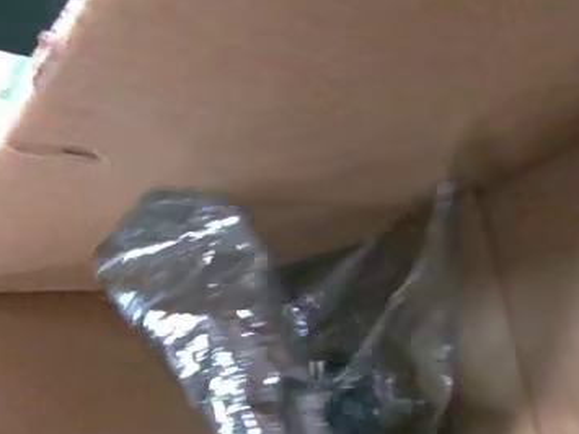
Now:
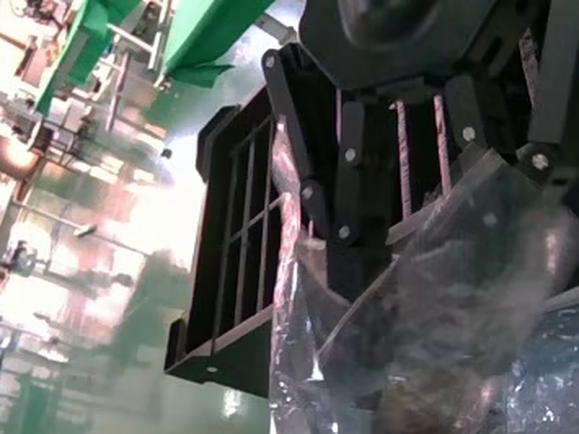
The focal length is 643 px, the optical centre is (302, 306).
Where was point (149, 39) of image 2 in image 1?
out of view
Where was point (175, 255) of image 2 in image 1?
hidden
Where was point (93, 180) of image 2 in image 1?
out of view
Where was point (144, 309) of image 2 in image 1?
hidden
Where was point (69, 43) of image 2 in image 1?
out of view
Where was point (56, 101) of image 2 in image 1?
out of view
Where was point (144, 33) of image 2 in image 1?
out of view
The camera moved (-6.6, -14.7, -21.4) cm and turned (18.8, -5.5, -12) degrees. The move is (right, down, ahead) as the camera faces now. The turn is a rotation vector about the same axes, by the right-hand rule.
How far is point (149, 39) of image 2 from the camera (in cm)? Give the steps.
Match in image 1: out of view, so can't triangulate
Depth by eye ~ 554.0 cm
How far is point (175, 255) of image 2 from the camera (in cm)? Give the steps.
Match in image 1: hidden, so can't triangulate
Depth by eye ~ 382.0 cm
